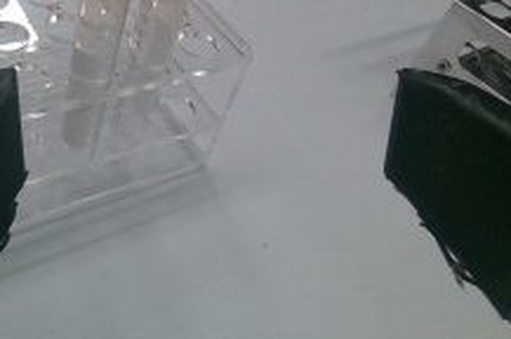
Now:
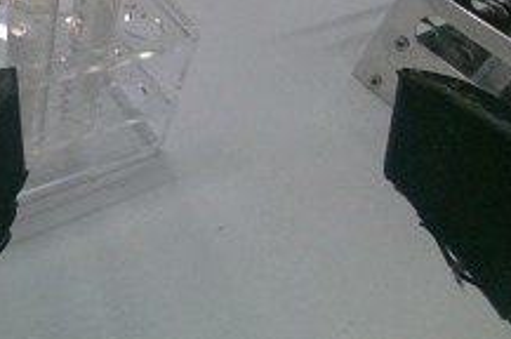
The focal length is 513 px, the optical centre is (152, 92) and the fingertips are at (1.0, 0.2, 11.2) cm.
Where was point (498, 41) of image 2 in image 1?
out of view
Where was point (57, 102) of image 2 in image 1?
[112, 117]
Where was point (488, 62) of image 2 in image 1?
out of view
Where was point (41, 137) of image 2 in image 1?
[93, 150]
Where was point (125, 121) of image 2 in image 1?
[174, 136]
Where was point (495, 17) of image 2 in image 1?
out of view
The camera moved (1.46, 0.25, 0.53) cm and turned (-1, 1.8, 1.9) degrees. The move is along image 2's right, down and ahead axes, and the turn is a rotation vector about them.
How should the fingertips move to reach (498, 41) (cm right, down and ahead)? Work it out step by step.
Match in image 1: out of view, so can't triangulate
Depth by eye ≈ 25.2 cm
Right of the camera ≈ 17.2 cm
Down from the camera ≈ -2.5 cm
Offset = (right, down, depth) - fingertips = (17.2, -2.5, 25.2) - (1.0, 0.2, 11.2) = (16.2, -2.7, 14.0) cm
Is that point where the fingertips would close? no
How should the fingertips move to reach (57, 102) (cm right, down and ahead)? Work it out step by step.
Match in image 1: (112, 117)
Lens distortion: small
Without the rotation = (112, 117) rotated by (1, -1.8, -1.9) degrees = (96, 110)
Shift in x = 96 - 57 = 39 px
Pixels from centre = 96 - 152 = -56 px
Depth = (focal length * move right - pixels from centre * move ahead) / shift = (513 * 1.46 - (-56) * 0.53) / 39 = (748.98 - (-29.68)) / 39 = 778.66 / 39 = 20.0 cm
Right of the camera = (x - centre x) * depth / focal length = (57 - 152) * 20.0 / 513 = -3.7 cm
Down from the camera = (y - centre y) * depth / focal length = (102 - 92) * 20.0 / 513 = 0.4 cm
Offset = (right, down, depth) - fingertips = (-3.7, 0.4, 20.0) - (1.0, 0.2, 11.2) = (-4.7, 0.2, 8.8) cm
Is that point where the fingertips would close? no
